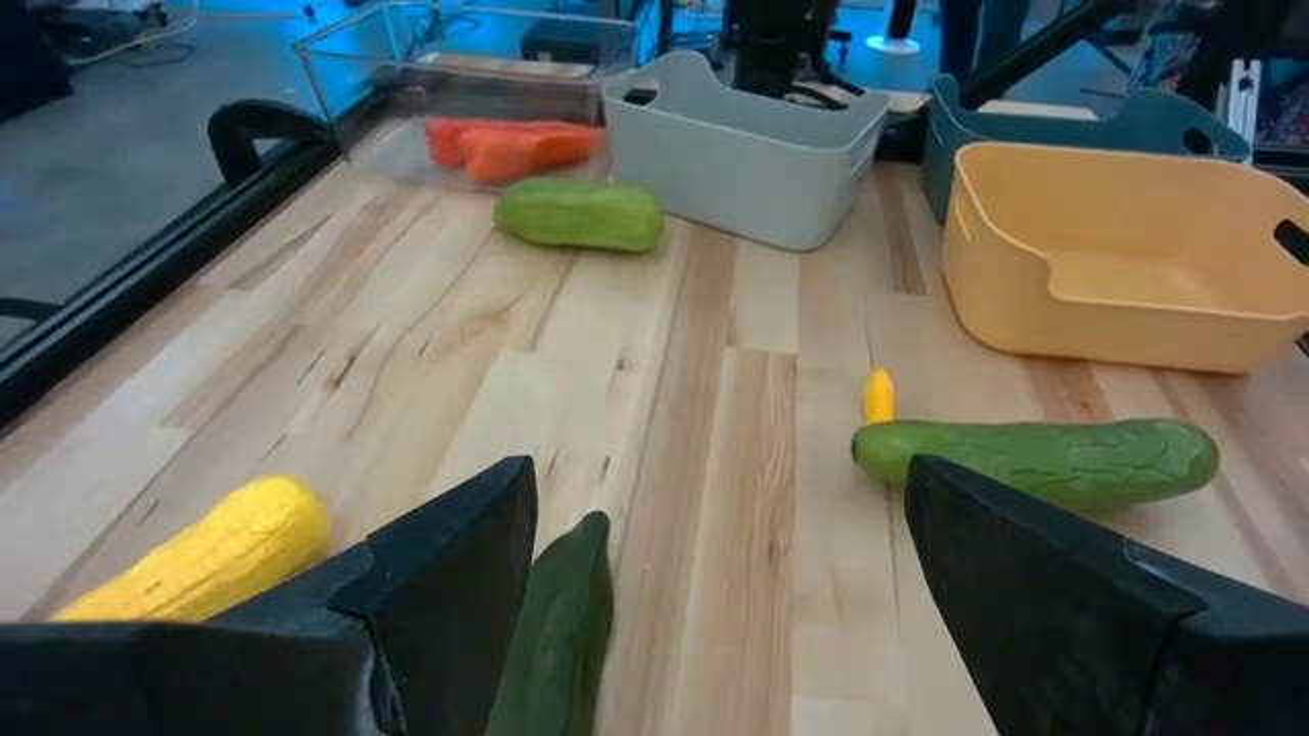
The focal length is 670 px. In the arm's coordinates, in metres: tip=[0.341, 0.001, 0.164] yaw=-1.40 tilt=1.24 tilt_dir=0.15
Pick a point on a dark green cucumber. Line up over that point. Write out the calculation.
Dark green cucumber: at (565, 620)
Going straight down, the gripper lands: below the picture
Gap right in the picture ≈ -0.039 m
Gap up in the picture ≈ 0.058 m
Picture right, in the arm's axes = (cos(yaw), sin(yaw)) = (cos(-1.40), sin(-1.40)) = (0.170, -0.985)
Picture up, in the arm's axes = (-sin(yaw), cos(yaw)) = (0.985, 0.170)
Move = gap right × picture right + gap up × picture up = -0.039 × (0.170, -0.985) + 0.058 × (0.985, 0.170) = (0.051, 0.048) m
Target = tip + move = (0.341, 0.001) + (0.051, 0.048) = (0.392, 0.049) m
Length of the move = √(0.051² + 0.048²) = 0.070 m
Lined up to begin with (within 0.02 m)? 0.070 ≥ 0.02, so no
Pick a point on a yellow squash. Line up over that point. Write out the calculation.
Yellow squash: at (260, 534)
Going straight down, the gripper lands: below the picture
Gap right in the picture ≈ -0.160 m
Gap up in the picture ≈ 0.086 m
Picture right, in the arm's axes = (cos(yaw), sin(yaw)) = (cos(-1.40), sin(-1.40)) = (0.170, -0.985)
Picture up, in the arm's axes = (-sin(yaw), cos(yaw)) = (0.985, 0.170)
Move = gap right × picture right + gap up × picture up = -0.160 × (0.170, -0.985) + 0.086 × (0.985, 0.170) = (0.058, 0.172) m
Target = tip + move = (0.341, 0.001) + (0.058, 0.172) = (0.399, 0.173) m
Length of the move = √(0.058² + 0.172²) = 0.182 m
Lined up to begin with (within 0.02 m)? 0.182 ≥ 0.02, so no
